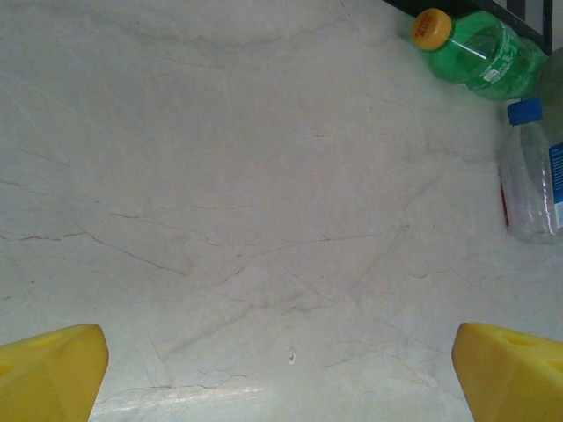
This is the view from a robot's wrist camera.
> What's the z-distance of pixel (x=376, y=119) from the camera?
30cm
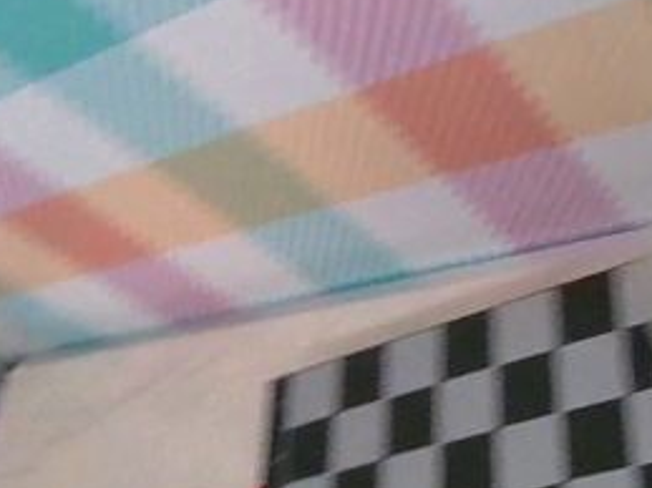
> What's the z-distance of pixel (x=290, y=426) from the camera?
65cm
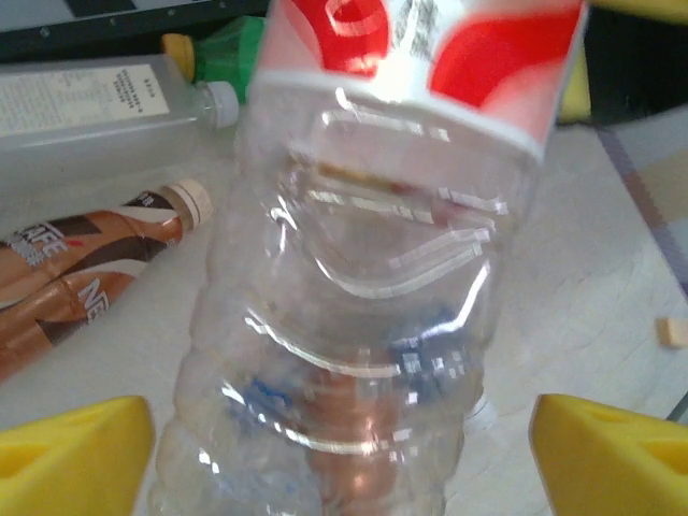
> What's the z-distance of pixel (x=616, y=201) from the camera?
53cm
